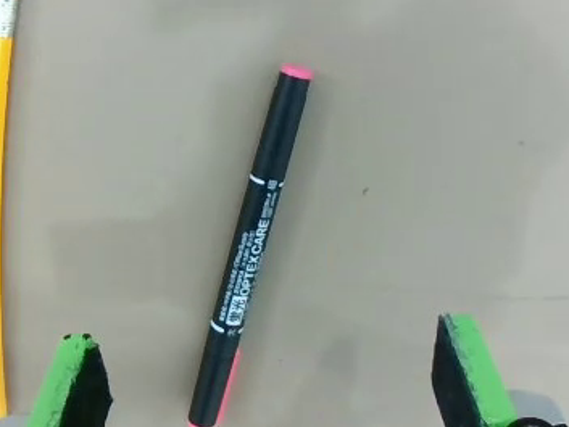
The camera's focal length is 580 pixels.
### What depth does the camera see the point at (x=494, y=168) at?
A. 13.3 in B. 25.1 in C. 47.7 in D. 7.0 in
D

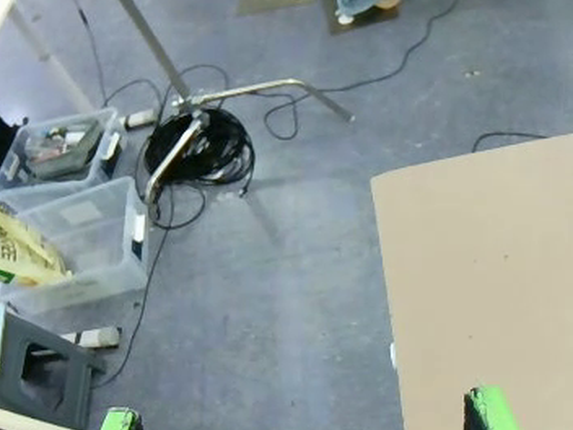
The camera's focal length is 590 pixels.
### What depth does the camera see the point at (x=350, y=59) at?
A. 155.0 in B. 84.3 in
B

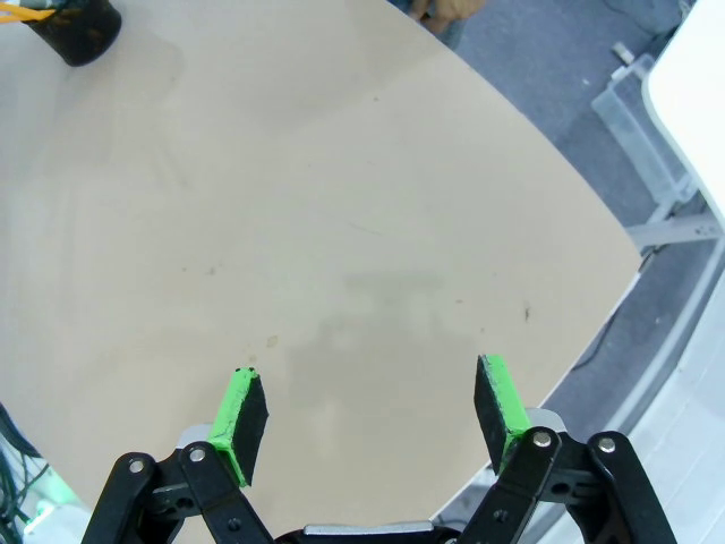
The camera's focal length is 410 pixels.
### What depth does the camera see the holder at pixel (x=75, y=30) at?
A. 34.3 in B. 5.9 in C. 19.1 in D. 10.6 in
D

